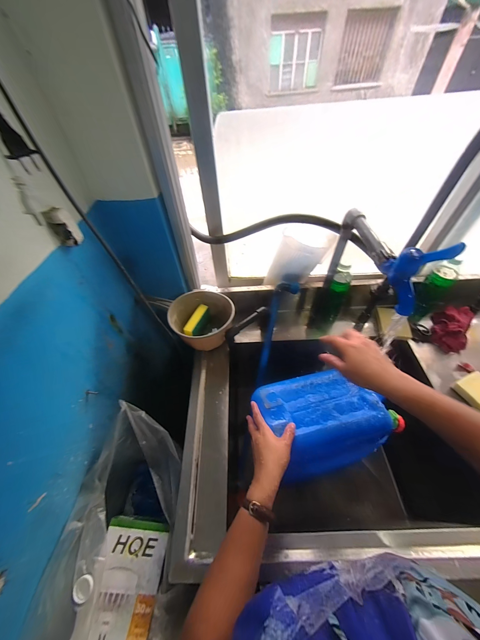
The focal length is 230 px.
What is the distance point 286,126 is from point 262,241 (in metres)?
0.280

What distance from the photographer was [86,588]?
15.06 inches

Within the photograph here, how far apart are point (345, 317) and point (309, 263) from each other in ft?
0.772

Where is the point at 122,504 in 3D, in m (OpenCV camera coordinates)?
(-0.286, 0.447, 0.551)

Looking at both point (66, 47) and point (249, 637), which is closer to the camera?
point (249, 637)

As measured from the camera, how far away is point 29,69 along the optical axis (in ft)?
1.132

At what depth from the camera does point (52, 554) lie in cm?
37.5

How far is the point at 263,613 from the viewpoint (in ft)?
0.755

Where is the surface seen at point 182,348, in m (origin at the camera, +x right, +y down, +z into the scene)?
(-0.202, 0.102, 0.801)

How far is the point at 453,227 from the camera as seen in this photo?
0.612 meters

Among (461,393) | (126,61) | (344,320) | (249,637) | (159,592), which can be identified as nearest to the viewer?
(249,637)

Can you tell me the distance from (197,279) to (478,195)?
0.770m

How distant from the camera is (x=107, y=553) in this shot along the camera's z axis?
1.412 feet

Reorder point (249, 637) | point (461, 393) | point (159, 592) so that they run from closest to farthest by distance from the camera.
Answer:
point (249, 637) → point (159, 592) → point (461, 393)

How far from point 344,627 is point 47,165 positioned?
0.564m

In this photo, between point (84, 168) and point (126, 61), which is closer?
point (126, 61)

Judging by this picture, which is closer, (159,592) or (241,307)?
(159,592)

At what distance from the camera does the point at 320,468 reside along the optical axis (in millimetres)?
728

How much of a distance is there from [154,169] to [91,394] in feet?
1.607

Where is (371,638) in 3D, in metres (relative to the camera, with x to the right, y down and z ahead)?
(0.107, 0.260, 0.185)

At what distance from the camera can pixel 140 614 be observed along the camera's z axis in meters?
0.400

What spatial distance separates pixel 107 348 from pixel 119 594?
1.479 ft

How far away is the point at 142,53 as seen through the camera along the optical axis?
37.8cm
